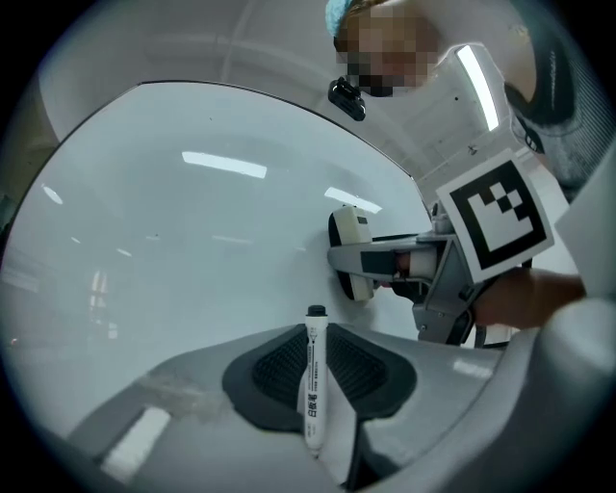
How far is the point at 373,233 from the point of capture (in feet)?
0.868

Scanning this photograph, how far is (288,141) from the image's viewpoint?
24.2cm

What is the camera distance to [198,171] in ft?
0.476

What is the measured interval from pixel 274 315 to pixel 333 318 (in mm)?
74

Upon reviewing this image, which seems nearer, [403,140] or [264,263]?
[264,263]

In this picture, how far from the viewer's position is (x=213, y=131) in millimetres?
170

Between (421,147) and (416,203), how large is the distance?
2.296 m

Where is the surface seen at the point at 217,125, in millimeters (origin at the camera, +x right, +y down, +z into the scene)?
(-157, -207, 176)

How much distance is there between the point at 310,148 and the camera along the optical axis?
0.265 metres

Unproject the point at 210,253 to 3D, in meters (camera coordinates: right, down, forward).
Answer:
(-0.101, 0.005, 0.130)

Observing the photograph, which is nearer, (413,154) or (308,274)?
(308,274)

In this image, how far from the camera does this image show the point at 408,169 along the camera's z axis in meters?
2.104

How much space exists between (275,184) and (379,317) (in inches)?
10.14

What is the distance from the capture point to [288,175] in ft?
0.692

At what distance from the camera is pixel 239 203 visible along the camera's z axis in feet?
0.526

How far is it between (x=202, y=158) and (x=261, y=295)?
19.6 cm

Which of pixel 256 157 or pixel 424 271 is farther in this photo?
pixel 256 157

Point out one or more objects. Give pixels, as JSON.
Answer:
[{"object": "marker", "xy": [314, 385]}]
